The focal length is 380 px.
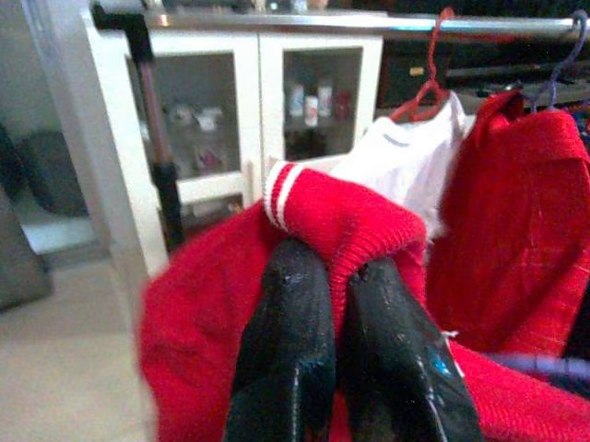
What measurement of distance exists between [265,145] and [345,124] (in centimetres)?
27.7

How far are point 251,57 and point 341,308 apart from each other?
0.925m

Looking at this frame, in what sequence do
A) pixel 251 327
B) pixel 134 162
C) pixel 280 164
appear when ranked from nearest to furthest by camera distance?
pixel 251 327, pixel 280 164, pixel 134 162

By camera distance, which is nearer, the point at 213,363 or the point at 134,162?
the point at 213,363

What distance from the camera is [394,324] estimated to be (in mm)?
63

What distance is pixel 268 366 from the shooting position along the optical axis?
5.8cm

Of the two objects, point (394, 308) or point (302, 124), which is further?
point (302, 124)

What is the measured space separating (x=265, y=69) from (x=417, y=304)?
0.940 meters

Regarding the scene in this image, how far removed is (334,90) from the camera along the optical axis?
1.130m

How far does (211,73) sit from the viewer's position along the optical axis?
36.49 inches

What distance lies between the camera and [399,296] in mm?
67

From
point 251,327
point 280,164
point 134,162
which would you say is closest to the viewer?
point 251,327

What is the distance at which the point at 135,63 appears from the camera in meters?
0.411

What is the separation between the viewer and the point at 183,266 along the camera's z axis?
0.373ft

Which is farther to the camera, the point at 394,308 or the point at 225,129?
the point at 225,129

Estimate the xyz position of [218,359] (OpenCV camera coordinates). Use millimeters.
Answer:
(-23, 39, 107)

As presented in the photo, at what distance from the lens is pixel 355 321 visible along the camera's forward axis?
67 millimetres

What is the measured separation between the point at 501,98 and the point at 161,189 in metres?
0.414

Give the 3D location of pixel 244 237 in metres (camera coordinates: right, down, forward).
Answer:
(-0.015, 0.004, 0.105)

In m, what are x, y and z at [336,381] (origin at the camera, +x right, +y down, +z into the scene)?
(0.007, 0.030, 0.070)

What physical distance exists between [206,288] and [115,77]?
2.760ft

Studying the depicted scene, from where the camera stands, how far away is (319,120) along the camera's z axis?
1099 millimetres

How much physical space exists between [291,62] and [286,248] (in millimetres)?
1051
